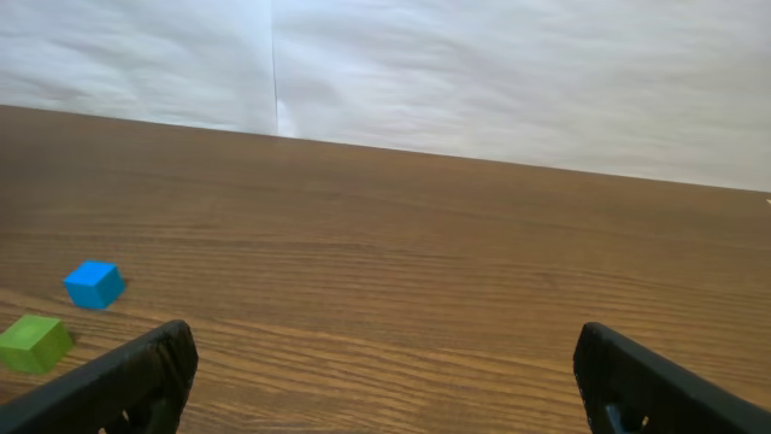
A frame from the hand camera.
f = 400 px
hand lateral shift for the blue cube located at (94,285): Left: 228mm.
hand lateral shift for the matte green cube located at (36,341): Left: 228mm.
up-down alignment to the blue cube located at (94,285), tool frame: Down: 114mm.
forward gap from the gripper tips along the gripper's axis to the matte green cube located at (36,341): 110mm.
